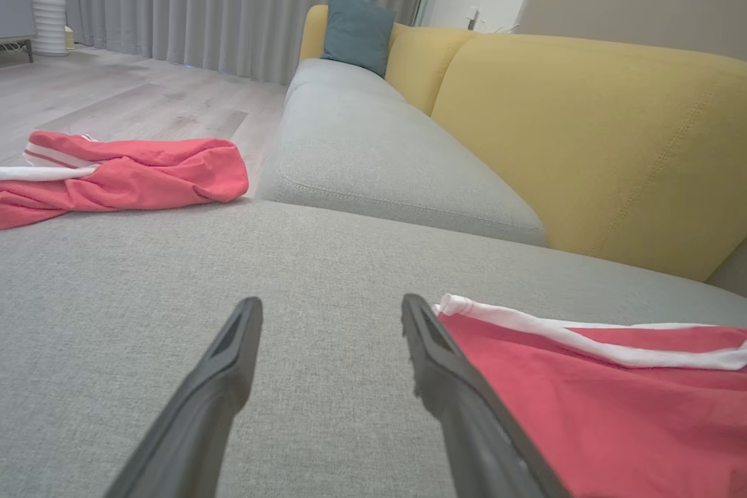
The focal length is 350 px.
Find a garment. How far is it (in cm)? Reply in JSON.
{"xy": [663, 440], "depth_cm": 21.9}
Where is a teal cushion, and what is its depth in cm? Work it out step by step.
Location: (360, 22)
Edge pixels: (326, 30), (388, 41)
Apparent size = sqrt((388 - 326)**2 + (41 - 30)**2) = 63 px
Actual size ~ 42.9 cm
Distance from the camera = focal length * actual size / apparent size = 350 * 42.9 / 63 = 238.3 cm
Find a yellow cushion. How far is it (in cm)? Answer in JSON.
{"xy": [634, 134], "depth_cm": 57.1}
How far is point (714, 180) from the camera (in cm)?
53.6
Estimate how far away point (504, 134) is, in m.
0.937
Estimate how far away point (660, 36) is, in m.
0.853
